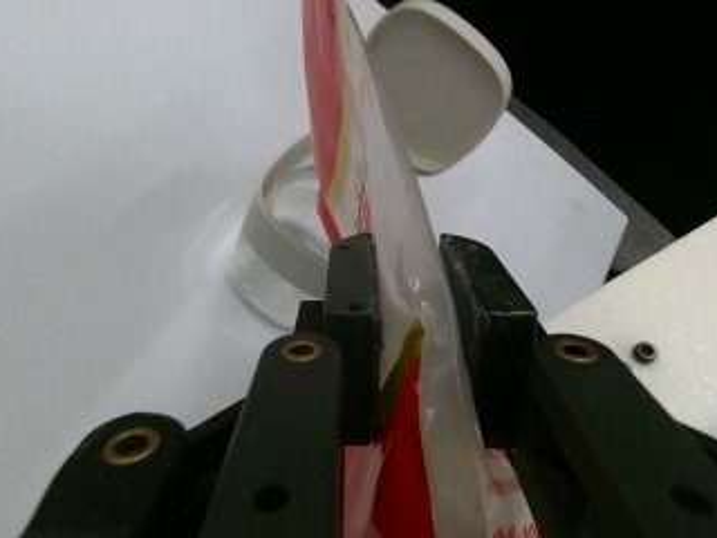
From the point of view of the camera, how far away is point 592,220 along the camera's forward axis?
18.36 inches

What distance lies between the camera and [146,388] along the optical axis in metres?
0.27

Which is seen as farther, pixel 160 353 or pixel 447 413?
pixel 160 353

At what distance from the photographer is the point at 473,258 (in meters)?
0.10

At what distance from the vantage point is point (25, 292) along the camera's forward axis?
269mm

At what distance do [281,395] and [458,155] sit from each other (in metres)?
0.21

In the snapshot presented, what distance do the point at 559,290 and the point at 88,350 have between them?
1.168ft

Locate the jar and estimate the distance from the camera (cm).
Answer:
(274, 240), 23.3 cm

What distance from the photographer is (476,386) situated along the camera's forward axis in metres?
0.08

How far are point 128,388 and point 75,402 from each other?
27mm

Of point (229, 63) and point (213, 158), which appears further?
point (229, 63)

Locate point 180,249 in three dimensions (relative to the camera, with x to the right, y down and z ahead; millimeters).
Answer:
(-114, -12, 311)

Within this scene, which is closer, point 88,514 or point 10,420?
point 88,514

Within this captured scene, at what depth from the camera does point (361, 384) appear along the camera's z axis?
0.08 meters

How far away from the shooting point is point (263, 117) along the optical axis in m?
0.38

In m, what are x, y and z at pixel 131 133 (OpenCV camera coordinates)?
(-0.155, -0.092, 0.330)

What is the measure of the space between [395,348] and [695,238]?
0.257ft

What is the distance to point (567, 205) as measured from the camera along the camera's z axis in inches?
18.17
